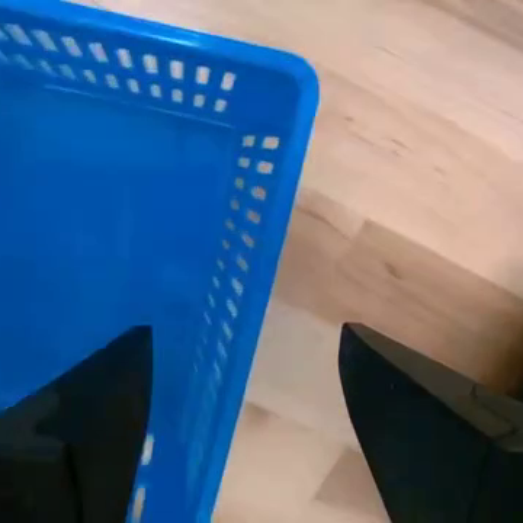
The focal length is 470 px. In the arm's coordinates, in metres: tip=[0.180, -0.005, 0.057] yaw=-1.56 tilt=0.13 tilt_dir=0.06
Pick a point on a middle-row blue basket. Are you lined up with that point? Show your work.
Middle-row blue basket: at (25, 249)
Where the gripper would land: (244, 324)
Error right in the image ≈ -0.078 m
Error up in the image ≈ 0.008 m
Image right, in the arm's axes = (cos(yaw), sin(yaw)) = (cos(-1.56), sin(-1.56)) = (0.011, -1.000)
Image up, in the arm's axes = (-sin(yaw), cos(yaw)) = (1.000, 0.011)
Move = error right · image right + error up · image up = -0.078 · (0.011, -1.000) + 0.008 · (1.000, 0.011) = (0.007, 0.078) m
New position = tip + move = (0.180, -0.005) + (0.007, 0.078) = (0.187, 0.073) m
Length of the move = √(0.007² + 0.078²) = 0.078 m
Lined up (within 0.02 m)? 0.078 ≥ 0.02, so no
